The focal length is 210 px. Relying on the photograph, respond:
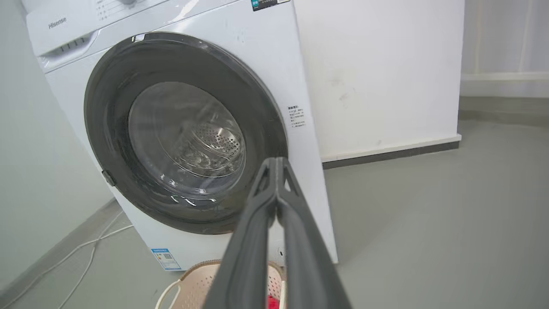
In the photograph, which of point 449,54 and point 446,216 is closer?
point 446,216

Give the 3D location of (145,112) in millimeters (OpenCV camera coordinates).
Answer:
(-317, -98, 526)

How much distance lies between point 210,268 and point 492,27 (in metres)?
1.87

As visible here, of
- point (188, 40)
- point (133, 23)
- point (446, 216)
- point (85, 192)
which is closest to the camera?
point (188, 40)

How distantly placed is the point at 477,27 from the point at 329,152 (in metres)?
1.16

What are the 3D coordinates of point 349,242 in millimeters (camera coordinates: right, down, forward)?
(268, 317, 729)

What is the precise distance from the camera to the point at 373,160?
1.11 m

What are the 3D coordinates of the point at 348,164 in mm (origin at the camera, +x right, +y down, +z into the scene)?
(408, 69, 1140)

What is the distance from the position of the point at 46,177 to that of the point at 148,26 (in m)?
1.15

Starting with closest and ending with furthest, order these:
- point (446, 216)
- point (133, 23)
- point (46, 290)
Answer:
point (133, 23) → point (446, 216) → point (46, 290)

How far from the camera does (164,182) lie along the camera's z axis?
59.6 centimetres

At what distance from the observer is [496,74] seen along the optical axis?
4.072 ft

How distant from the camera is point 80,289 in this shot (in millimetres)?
827

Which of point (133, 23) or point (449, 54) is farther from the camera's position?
point (449, 54)

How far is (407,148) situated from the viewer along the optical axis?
105.1cm

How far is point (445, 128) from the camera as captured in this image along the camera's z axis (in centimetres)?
101.0

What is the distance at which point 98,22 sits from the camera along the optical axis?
42.7 centimetres

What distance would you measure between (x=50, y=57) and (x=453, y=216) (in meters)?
1.24

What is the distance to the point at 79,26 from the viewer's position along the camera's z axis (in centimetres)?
43.4

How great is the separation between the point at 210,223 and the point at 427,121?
1068 mm

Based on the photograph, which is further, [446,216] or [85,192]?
[85,192]

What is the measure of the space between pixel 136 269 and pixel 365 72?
1.29 metres

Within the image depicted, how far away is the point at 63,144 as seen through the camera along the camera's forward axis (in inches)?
44.38
